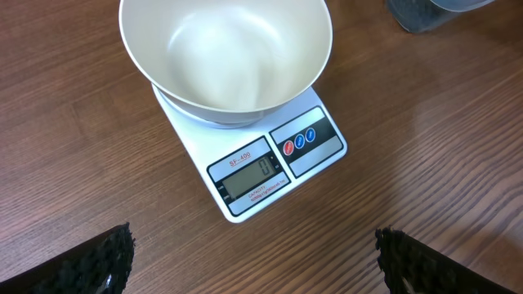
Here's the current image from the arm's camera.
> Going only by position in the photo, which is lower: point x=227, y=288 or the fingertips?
point x=227, y=288
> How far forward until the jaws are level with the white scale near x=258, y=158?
~163 mm
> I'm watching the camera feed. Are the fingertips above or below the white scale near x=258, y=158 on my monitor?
below
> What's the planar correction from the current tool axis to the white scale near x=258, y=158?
3 mm to the left, 55 mm down
